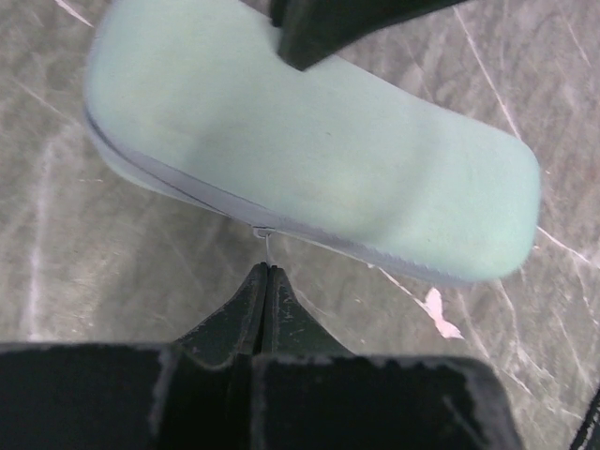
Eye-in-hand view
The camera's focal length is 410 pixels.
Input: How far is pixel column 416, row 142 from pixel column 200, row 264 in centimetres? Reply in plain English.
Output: ~10.0 cm
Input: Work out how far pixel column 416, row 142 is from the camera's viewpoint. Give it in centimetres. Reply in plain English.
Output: Looks like 14.5 cm.
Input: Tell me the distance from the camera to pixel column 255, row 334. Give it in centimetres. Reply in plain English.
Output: The camera is 8.5 cm from pixel column 255, row 334.
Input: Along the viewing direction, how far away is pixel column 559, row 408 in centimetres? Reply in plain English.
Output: It's about 23.7 cm away.
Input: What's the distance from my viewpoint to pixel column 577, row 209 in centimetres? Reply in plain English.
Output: I'd say 24.8 cm.
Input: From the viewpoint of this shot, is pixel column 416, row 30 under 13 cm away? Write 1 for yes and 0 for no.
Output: 0
